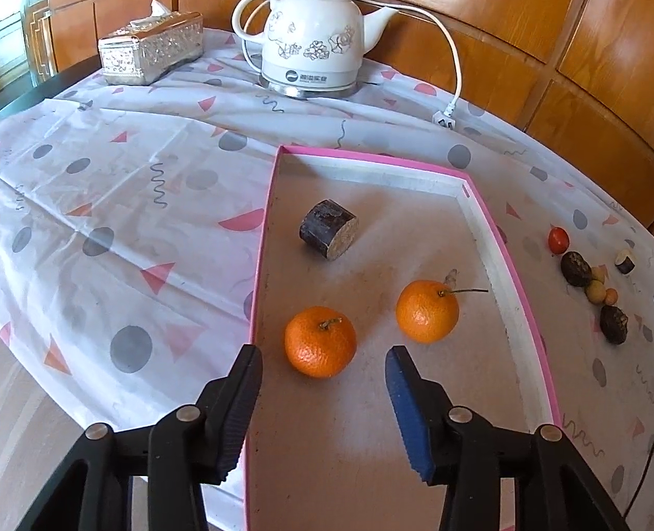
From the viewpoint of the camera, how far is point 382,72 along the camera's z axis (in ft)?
1.507

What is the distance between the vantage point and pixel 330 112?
359 millimetres

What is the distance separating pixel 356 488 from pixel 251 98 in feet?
1.375

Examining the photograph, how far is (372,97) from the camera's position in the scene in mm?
438

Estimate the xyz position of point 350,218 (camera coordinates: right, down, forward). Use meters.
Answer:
(0.016, -0.032, 0.211)

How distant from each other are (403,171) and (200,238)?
0.626 ft

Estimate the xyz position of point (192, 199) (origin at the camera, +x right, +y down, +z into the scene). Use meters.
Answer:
(-0.116, -0.057, 0.254)

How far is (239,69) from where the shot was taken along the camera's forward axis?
0.444m

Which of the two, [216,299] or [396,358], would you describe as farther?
[216,299]

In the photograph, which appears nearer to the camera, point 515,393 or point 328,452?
point 328,452

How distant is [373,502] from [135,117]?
46.2 centimetres

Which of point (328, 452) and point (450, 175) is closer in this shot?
point (328, 452)

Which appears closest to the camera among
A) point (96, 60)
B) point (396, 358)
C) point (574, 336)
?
point (396, 358)

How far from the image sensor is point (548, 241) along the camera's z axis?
0.308m

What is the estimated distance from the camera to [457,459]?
2.39 inches

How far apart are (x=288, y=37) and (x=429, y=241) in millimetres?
321

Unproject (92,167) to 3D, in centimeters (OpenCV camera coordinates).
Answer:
(-25.2, -10.7, 26.4)

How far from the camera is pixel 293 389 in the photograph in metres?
0.171

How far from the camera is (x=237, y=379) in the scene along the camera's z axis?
9.1 cm

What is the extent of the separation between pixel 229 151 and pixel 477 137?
368mm

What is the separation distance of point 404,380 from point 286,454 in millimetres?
96

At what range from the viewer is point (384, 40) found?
0.438 m

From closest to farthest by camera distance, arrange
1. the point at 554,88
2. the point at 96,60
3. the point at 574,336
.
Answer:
the point at 574,336 → the point at 554,88 → the point at 96,60
